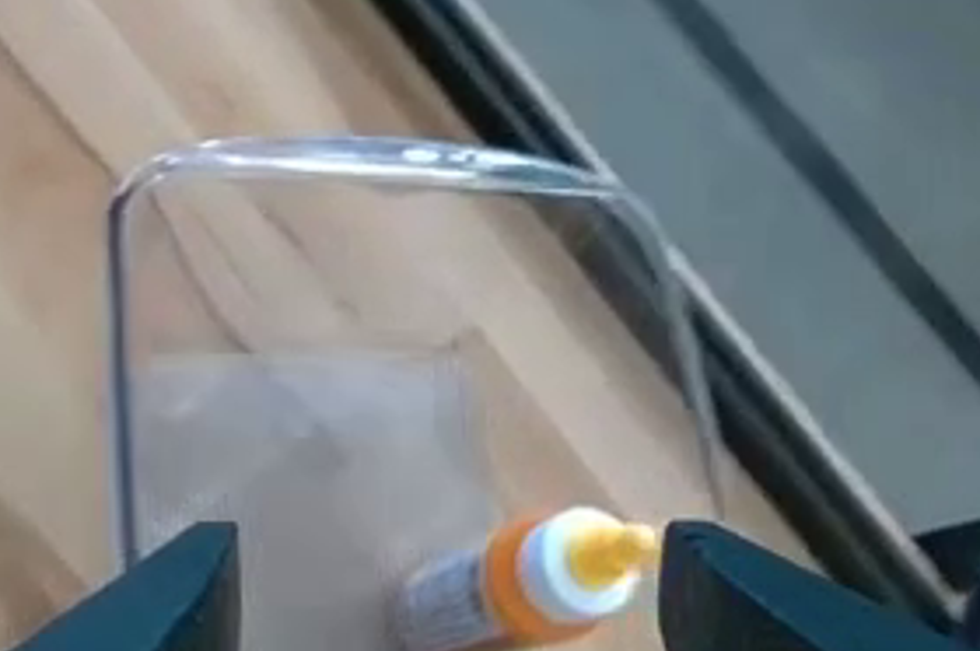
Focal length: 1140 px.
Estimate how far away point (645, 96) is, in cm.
165.2
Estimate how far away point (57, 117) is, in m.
0.386
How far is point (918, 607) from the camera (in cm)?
41.8
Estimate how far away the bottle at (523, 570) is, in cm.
29.7
